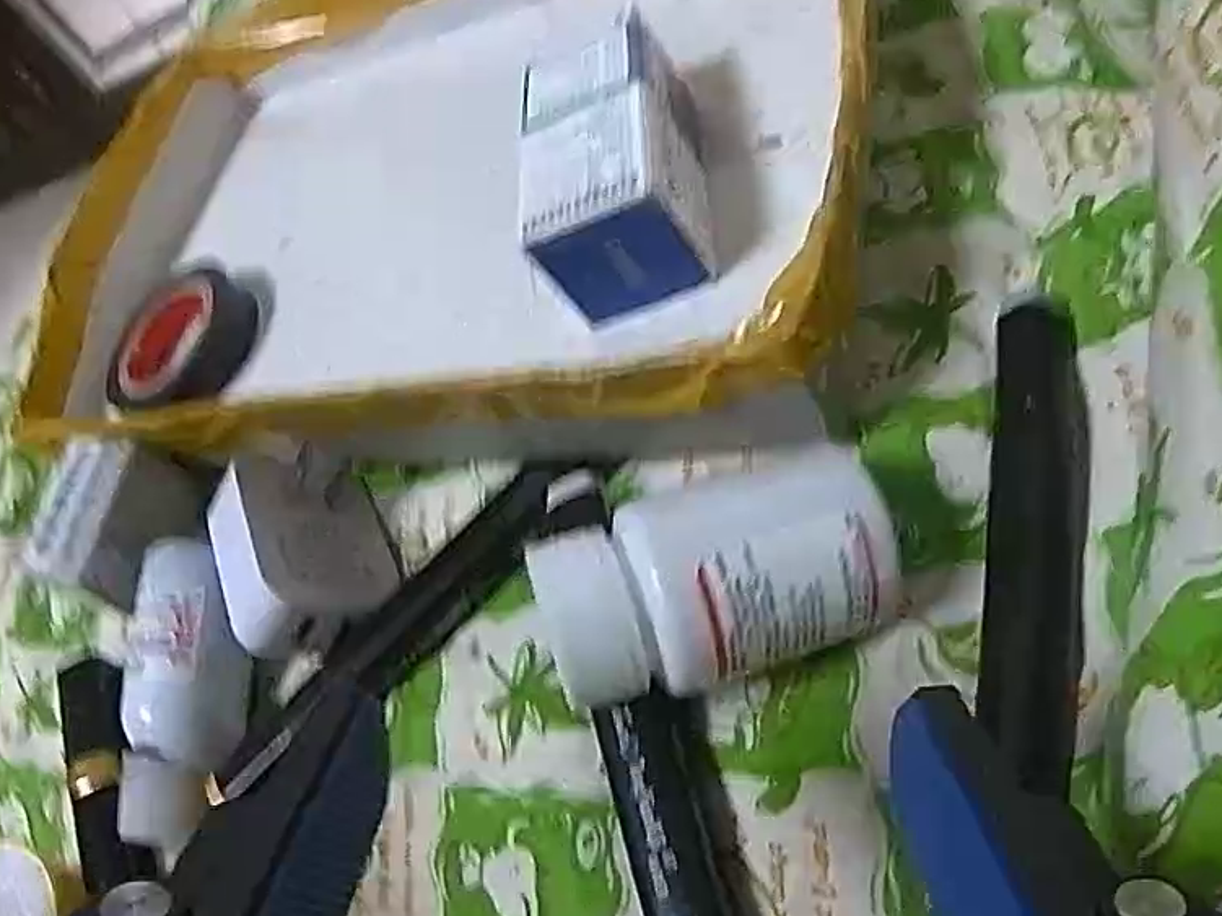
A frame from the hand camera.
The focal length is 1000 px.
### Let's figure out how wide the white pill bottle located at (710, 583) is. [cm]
3.4 cm.

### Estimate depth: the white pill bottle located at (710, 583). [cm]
16.2 cm.

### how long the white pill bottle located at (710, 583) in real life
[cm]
6.2 cm.

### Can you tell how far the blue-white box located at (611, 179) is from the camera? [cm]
21.2 cm.

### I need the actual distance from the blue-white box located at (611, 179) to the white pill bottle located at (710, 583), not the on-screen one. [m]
0.096 m.

